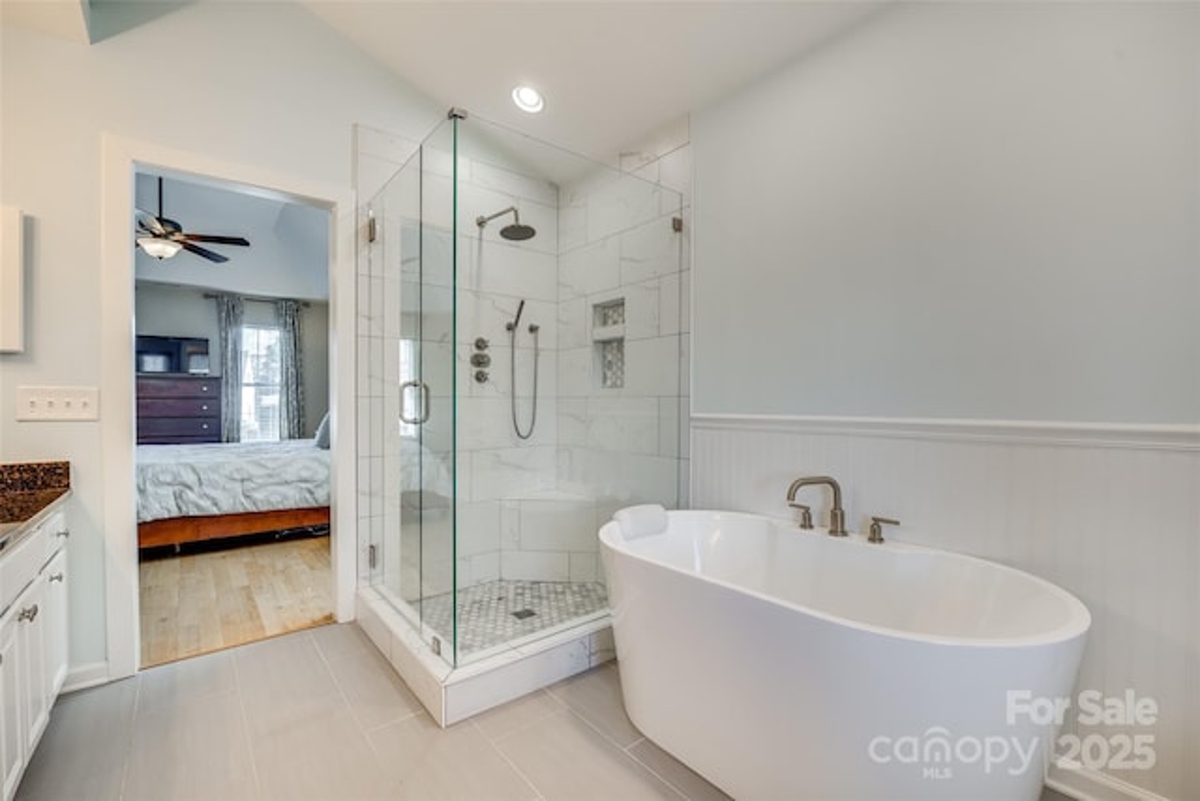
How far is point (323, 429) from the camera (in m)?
4.729
